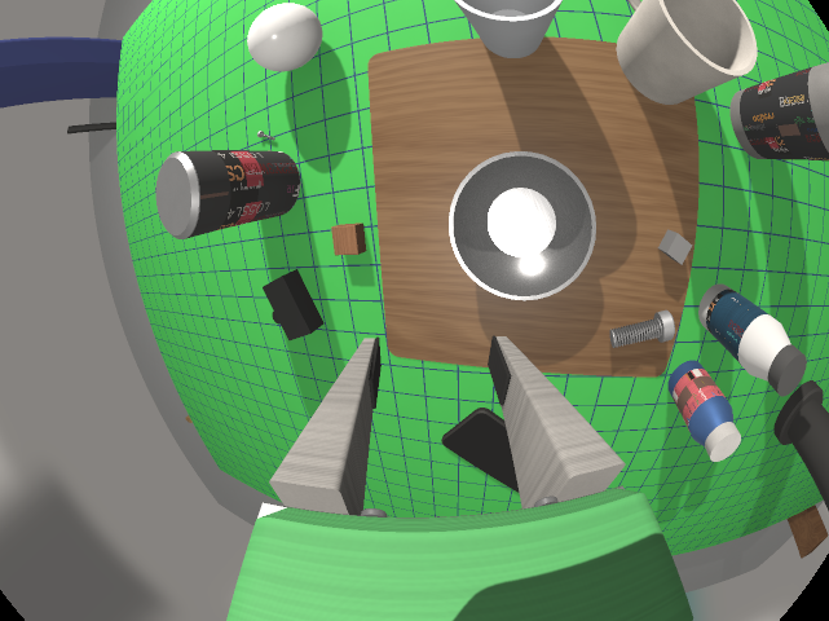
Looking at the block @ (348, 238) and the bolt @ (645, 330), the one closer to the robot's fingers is the block.
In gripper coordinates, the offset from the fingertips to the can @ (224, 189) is fourteen centimetres left, six centimetres up and nine centimetres forward.
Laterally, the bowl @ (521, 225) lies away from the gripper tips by seven centimetres right.
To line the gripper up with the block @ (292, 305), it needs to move twelve centimetres left.
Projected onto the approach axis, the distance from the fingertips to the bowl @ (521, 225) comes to eleven centimetres.
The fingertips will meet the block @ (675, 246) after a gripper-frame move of eighteen centimetres right, four centimetres up and six centimetres forward.
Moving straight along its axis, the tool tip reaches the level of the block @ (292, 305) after fifteen centimetres.
